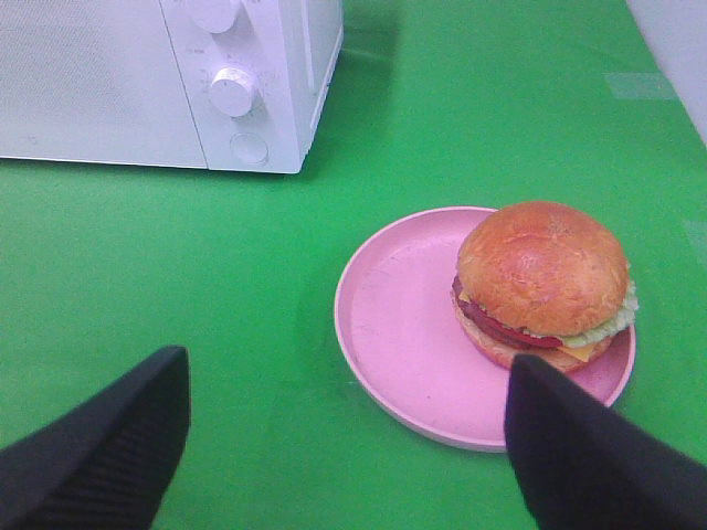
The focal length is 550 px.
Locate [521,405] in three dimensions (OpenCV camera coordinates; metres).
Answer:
(0.034, 0.033, 0.113)

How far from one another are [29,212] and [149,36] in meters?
0.212

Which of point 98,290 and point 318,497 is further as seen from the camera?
point 98,290

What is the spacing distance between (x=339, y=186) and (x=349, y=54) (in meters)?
0.246

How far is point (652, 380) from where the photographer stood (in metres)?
0.377

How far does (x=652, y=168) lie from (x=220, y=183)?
0.410 metres

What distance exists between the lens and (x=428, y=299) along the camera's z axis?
0.425 meters

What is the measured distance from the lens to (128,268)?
466mm

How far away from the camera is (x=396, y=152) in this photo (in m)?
0.556

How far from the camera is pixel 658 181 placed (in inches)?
20.16

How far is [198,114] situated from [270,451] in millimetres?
289

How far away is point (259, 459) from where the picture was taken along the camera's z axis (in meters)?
0.352

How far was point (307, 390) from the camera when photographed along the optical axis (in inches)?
15.05

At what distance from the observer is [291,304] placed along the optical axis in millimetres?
433

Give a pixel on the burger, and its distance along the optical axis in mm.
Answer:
(542, 283), 320 mm

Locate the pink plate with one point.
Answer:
(398, 321)

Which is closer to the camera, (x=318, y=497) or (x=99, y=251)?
(x=318, y=497)

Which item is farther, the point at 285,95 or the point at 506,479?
the point at 285,95

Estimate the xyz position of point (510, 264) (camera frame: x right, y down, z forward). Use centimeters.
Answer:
(9.4, 1.2, 33.2)
